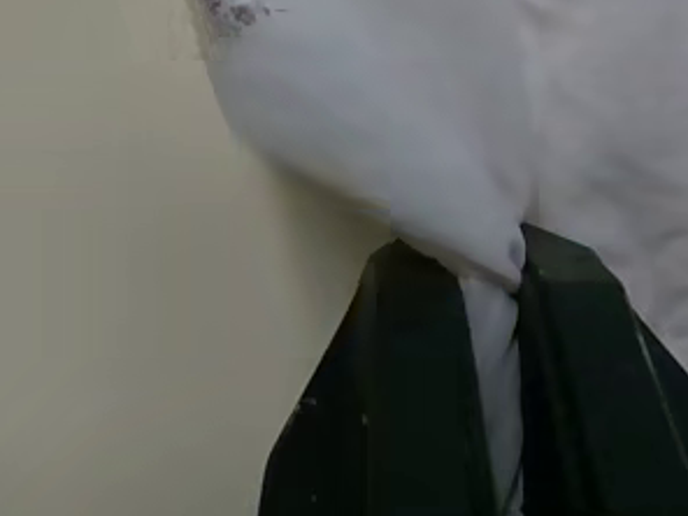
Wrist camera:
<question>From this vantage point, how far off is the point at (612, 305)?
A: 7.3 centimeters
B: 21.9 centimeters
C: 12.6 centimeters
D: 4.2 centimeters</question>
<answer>A</answer>
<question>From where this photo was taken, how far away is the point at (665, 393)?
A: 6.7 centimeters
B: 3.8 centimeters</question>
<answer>A</answer>
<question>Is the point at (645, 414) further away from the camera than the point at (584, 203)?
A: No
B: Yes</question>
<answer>A</answer>
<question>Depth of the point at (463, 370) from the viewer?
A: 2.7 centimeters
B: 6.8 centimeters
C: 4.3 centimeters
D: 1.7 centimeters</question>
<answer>B</answer>
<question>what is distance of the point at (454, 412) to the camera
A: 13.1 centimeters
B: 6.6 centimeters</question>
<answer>B</answer>
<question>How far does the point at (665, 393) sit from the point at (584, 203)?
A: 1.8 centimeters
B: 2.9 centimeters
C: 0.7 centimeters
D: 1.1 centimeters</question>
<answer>B</answer>
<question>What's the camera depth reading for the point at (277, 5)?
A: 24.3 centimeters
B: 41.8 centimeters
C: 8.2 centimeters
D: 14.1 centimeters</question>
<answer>C</answer>
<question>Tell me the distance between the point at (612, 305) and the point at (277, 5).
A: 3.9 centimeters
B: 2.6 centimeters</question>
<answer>A</answer>
